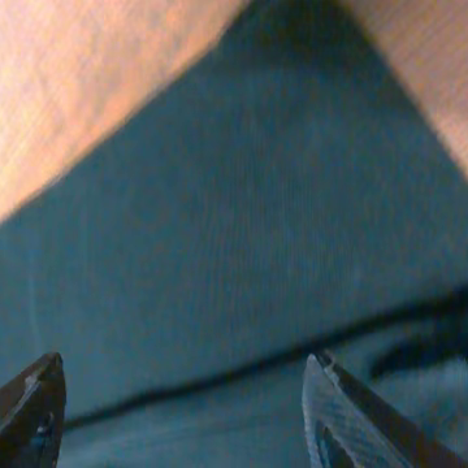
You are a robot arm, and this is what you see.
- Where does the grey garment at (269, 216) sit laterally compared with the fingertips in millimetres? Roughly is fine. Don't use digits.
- Right: forty-two millimetres.
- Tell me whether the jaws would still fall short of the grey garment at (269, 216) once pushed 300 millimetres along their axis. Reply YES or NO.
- NO.
